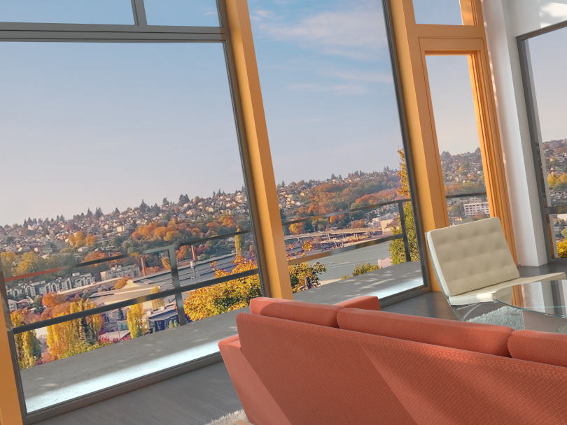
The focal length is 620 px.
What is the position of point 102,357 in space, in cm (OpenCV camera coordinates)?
(-132, 106, 459)

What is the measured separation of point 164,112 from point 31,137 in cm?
102

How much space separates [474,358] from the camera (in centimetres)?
171

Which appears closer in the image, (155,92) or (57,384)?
(57,384)

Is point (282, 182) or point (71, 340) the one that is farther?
point (282, 182)

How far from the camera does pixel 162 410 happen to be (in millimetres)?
4111

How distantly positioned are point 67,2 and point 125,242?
5.95 ft

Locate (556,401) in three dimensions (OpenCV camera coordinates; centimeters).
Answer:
(67, 47, 152)

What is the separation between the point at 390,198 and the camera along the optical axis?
6248mm

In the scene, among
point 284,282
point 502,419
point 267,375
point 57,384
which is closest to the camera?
point 502,419

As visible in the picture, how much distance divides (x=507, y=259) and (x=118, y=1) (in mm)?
3604

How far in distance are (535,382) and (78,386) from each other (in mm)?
3695

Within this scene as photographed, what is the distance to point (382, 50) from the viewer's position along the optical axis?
247 inches

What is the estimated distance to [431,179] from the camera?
20.7 feet

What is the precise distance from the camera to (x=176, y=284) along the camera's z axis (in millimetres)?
4932

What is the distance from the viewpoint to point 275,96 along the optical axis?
5531mm

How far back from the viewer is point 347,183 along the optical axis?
594 centimetres

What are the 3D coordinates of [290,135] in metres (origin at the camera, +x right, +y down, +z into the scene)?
(0.07, -0.70, 5.60)

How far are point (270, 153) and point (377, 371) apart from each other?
335cm

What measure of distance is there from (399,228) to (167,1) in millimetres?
3101

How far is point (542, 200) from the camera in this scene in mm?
6898

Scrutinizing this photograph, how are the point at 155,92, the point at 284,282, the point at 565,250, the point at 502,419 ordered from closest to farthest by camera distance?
the point at 502,419
the point at 155,92
the point at 284,282
the point at 565,250

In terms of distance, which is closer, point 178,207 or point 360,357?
point 360,357
